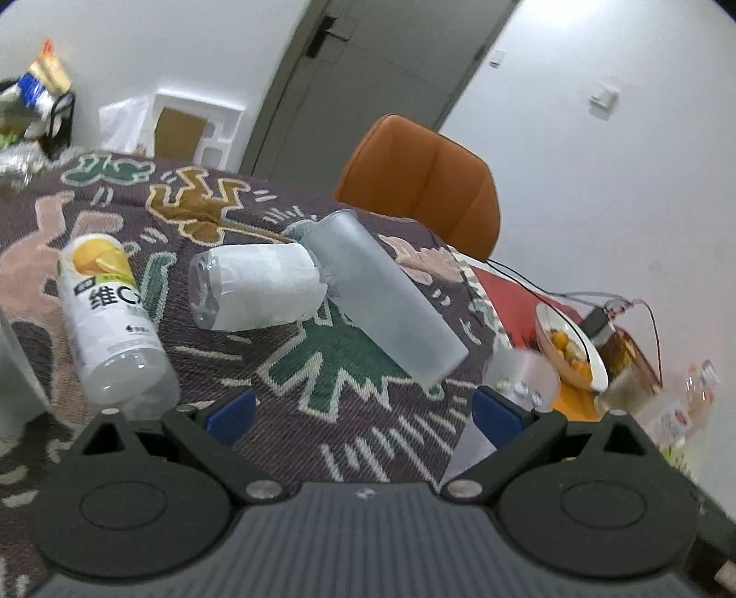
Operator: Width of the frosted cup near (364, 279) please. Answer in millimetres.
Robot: about 66 millimetres
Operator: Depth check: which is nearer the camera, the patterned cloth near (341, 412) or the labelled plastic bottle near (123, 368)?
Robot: the labelled plastic bottle
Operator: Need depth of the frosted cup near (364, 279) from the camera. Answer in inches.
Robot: about 12.1 inches
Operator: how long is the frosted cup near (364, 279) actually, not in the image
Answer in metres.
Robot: about 0.181 metres
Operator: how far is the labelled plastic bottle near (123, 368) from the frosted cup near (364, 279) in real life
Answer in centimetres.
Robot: about 21.3 centimetres
